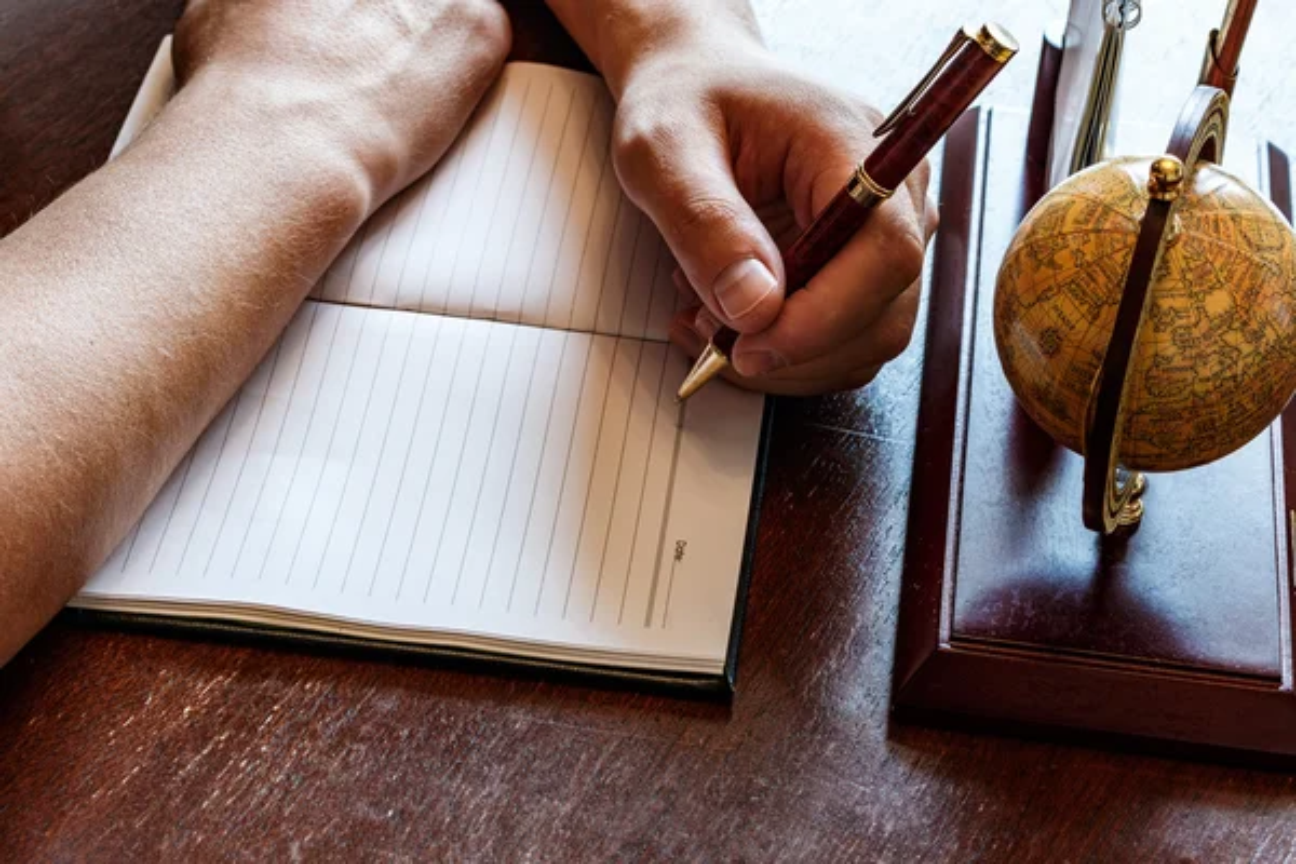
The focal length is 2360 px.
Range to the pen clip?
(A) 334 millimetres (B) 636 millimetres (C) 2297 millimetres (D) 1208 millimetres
B
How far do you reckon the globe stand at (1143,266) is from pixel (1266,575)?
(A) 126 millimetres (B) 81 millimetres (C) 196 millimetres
A
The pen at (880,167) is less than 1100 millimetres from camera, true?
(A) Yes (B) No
A
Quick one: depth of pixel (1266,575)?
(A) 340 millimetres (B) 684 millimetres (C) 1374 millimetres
B
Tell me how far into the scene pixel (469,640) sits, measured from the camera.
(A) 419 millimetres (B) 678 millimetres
B
